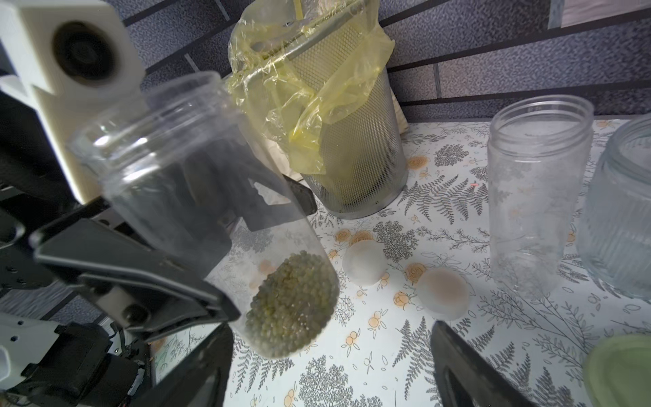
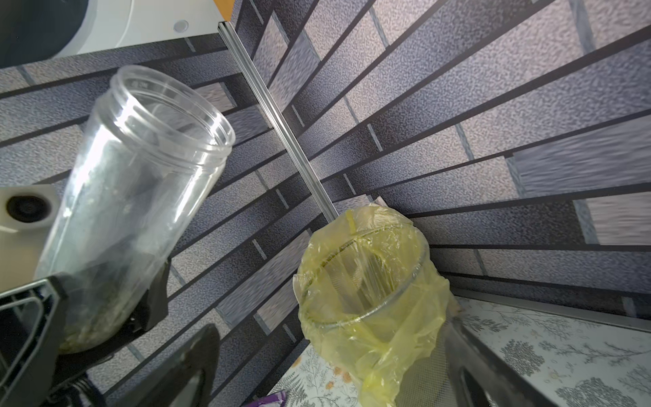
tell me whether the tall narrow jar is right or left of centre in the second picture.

left

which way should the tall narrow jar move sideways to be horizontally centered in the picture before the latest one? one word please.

left

